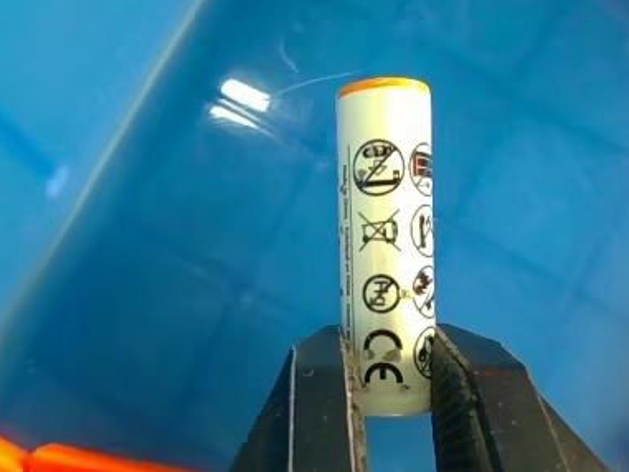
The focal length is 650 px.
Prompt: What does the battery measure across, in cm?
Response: 1.4

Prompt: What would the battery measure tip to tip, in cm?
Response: 5.0

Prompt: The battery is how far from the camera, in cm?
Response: 9.6

